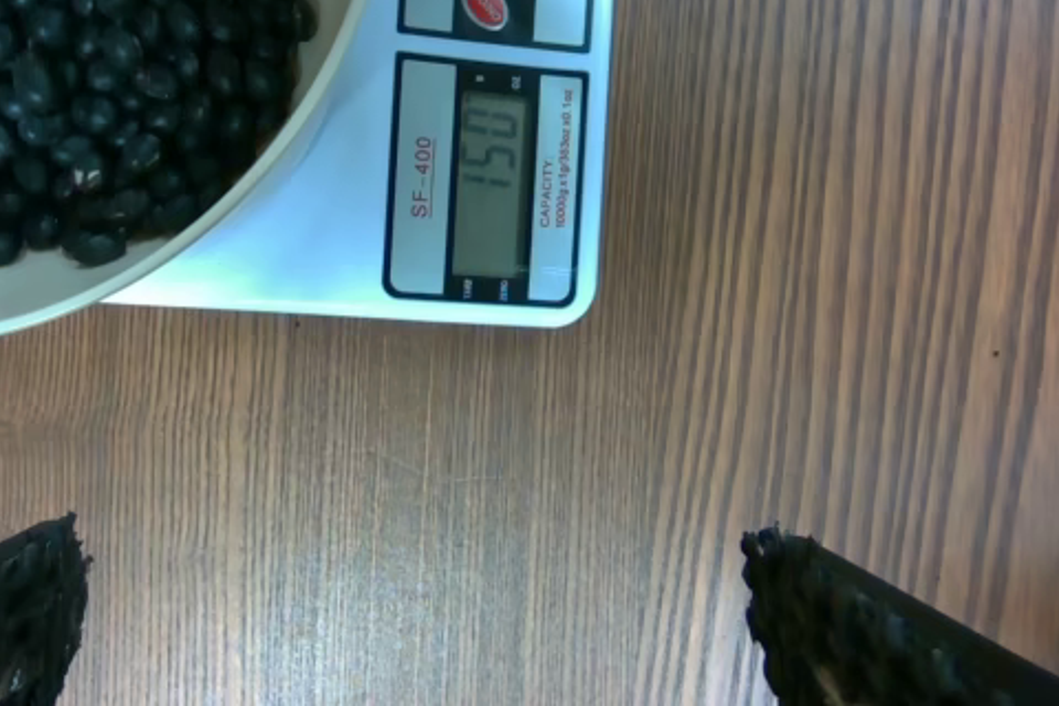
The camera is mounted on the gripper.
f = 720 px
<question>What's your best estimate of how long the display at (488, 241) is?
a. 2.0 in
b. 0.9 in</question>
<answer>a.</answer>
